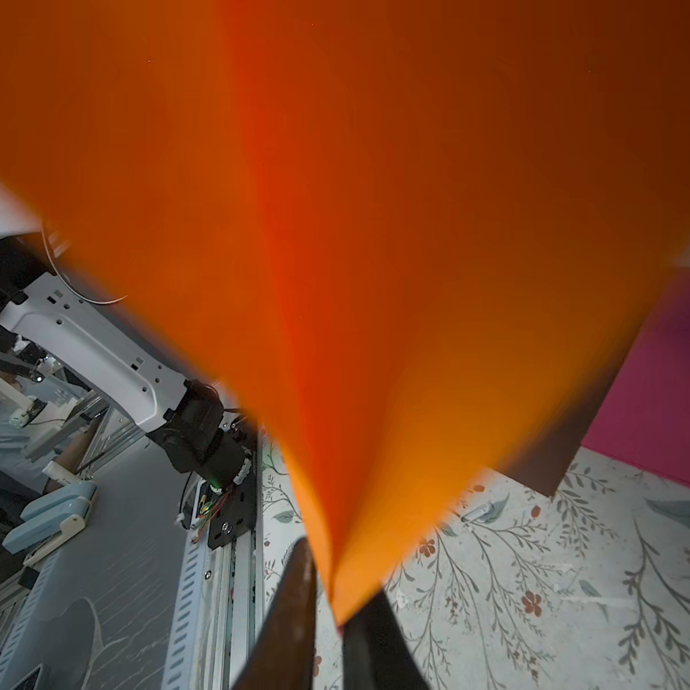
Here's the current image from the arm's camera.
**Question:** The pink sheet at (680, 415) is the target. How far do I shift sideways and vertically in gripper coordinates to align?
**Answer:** In the tool frame, pointing the fingers straight at the pink sheet at (680, 415) calls for a shift of 0.264 metres to the right and 0.092 metres down.

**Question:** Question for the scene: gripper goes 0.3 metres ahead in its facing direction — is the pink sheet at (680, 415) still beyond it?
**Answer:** Nope

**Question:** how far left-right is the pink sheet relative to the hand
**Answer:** For the fingers to line up with the pink sheet, the hand should shift 0.264 metres to the right.

